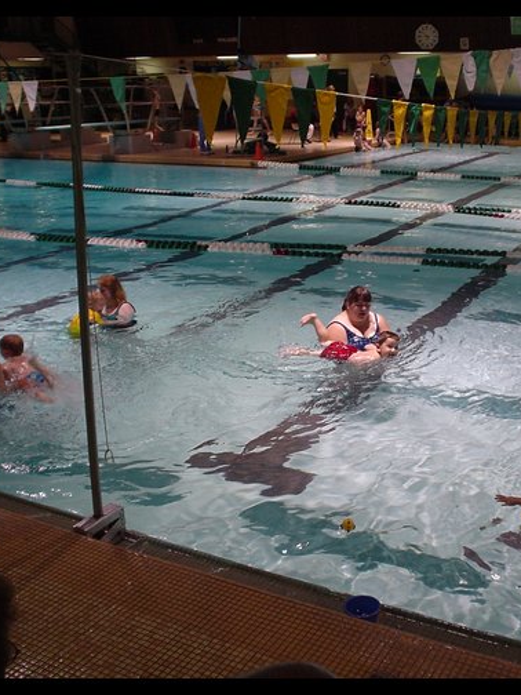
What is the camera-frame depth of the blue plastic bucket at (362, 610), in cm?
305.5
